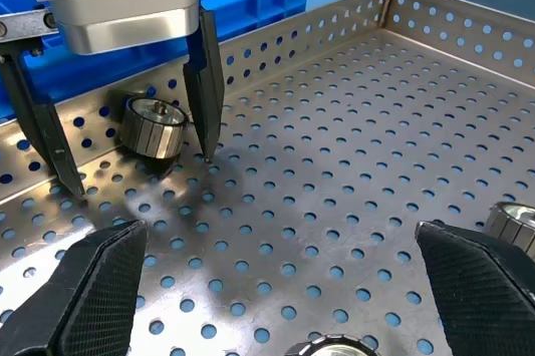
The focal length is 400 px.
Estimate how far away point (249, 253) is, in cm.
18.8
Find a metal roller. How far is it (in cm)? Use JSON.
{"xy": [153, 128], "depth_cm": 21.2}
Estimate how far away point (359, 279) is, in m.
0.178
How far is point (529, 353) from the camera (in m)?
0.062
